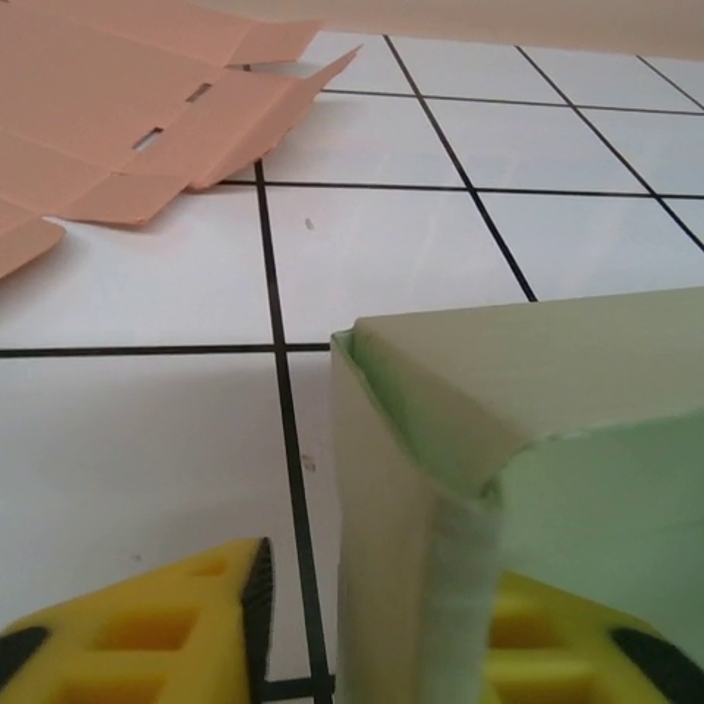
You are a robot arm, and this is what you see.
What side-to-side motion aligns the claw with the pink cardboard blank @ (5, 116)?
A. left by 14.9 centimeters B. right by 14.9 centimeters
A. left by 14.9 centimeters
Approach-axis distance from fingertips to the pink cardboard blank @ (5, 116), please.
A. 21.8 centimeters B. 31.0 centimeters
A. 21.8 centimeters
